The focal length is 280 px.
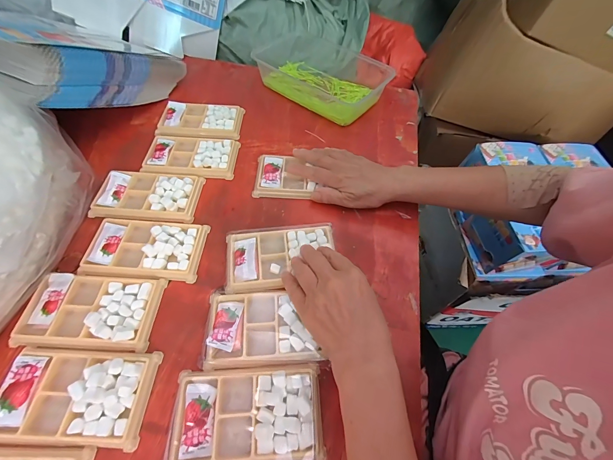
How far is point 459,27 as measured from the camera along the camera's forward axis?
0.800 m

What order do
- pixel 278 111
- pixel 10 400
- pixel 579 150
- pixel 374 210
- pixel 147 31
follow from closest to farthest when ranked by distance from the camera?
pixel 10 400
pixel 374 210
pixel 278 111
pixel 147 31
pixel 579 150

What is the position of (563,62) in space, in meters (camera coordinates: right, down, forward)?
(0.623, -0.405, 0.687)

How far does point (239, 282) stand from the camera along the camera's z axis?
0.334 m

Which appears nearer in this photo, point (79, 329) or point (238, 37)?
point (79, 329)

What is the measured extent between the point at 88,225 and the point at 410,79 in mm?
992

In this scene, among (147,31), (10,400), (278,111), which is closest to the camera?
(10,400)

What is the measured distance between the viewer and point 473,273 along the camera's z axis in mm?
664

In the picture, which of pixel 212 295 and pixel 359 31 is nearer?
pixel 212 295

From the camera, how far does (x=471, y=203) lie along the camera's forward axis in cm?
36.1

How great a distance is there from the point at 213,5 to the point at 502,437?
0.755m

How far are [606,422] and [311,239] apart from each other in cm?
27.9

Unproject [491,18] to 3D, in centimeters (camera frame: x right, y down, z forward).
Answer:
(45.6, -52.1, 69.8)

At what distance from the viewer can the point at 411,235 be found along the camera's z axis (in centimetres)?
38.6

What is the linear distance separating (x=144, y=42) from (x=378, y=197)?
22.83 inches

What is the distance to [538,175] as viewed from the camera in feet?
1.089

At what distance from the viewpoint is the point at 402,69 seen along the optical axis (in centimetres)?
93.7

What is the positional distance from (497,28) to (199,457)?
99.9 centimetres

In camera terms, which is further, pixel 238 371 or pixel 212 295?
pixel 212 295

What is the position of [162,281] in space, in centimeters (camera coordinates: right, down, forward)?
(-16.9, 6.1, 33.4)

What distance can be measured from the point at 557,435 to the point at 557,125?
92.9cm

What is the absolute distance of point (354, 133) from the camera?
48.7 centimetres

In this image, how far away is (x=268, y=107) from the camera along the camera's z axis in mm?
526
